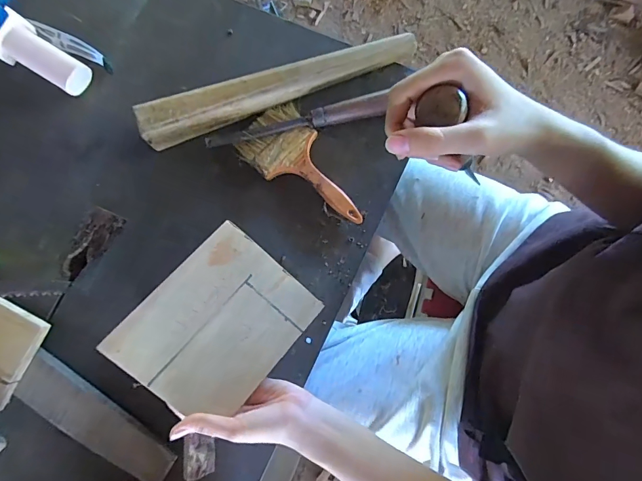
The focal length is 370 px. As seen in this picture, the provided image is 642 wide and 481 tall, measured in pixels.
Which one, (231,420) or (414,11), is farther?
(414,11)

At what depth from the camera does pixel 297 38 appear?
1.684 feet

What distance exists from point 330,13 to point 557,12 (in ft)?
2.779

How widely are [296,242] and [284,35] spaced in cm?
29.2

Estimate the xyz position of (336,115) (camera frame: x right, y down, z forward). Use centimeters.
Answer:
(2.0, -15.8, 46.8)

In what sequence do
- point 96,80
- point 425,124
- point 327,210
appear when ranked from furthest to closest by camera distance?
point 96,80, point 327,210, point 425,124

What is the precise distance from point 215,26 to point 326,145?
0.247 metres

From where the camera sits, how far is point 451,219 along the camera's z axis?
50.0 centimetres

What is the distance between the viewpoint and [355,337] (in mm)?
494

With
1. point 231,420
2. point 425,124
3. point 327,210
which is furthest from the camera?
point 327,210

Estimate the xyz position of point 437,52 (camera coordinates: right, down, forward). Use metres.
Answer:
(0.436, -0.703, 1.365)

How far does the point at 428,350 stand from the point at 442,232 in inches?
6.23

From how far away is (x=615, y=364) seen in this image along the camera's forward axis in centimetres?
24.7

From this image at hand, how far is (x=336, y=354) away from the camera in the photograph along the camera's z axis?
18.90 inches

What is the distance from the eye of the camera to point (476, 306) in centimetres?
42.7

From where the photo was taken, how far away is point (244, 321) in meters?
0.398

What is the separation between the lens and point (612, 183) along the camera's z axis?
31.5cm

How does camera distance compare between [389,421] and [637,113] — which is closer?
[389,421]

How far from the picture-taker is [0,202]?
0.489m

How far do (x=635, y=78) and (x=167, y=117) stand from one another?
1.570 m

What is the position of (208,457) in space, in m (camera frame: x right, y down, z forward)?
(-0.124, 0.241, 0.422)

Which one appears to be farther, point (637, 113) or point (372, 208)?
point (637, 113)

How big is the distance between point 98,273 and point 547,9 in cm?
169.0
